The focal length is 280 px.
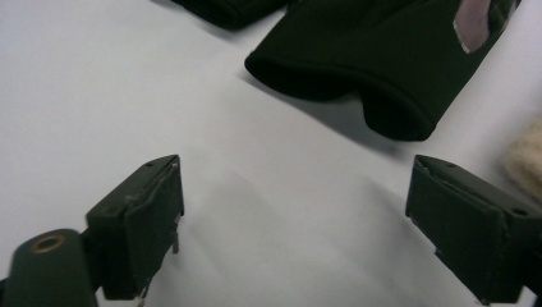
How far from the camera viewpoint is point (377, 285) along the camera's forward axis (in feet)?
0.33

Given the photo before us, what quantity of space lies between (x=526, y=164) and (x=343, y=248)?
0.272 feet

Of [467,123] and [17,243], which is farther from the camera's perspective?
[467,123]

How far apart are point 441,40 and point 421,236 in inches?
3.12

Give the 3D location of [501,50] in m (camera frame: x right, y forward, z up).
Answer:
(0.125, 0.149, 0.056)

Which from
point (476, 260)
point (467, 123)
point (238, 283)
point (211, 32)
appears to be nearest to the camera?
point (476, 260)

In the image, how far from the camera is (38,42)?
0.521 feet

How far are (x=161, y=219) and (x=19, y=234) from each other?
0.251 ft

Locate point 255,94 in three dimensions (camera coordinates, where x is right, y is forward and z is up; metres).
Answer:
(-0.008, 0.138, 0.029)

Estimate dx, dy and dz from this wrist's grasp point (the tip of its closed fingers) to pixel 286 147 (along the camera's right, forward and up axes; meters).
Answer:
(-0.002, 0.011, 0.009)

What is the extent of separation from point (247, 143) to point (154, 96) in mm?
55

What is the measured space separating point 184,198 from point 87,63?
10.1cm

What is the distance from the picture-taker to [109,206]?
0.06 meters

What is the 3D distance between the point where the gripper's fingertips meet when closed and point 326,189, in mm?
17

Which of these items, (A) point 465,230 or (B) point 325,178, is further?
(B) point 325,178

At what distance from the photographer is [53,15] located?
6.70 inches

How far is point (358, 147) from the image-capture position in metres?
0.12

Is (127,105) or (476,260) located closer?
(476,260)

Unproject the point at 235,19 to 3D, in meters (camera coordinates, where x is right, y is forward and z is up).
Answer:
(-0.019, 0.156, 0.075)

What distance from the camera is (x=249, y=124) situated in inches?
5.10

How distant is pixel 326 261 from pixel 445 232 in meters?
0.04

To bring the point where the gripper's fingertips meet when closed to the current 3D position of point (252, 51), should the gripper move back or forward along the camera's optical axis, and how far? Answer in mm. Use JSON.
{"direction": "forward", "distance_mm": 24}

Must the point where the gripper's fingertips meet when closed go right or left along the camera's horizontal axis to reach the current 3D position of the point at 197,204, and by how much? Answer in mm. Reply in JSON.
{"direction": "left", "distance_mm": 39}

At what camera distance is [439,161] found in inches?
3.29

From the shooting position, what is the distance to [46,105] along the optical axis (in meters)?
0.14

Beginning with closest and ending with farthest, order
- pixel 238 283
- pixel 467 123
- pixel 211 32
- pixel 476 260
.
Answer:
pixel 476 260 < pixel 238 283 < pixel 467 123 < pixel 211 32

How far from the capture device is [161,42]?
156 mm
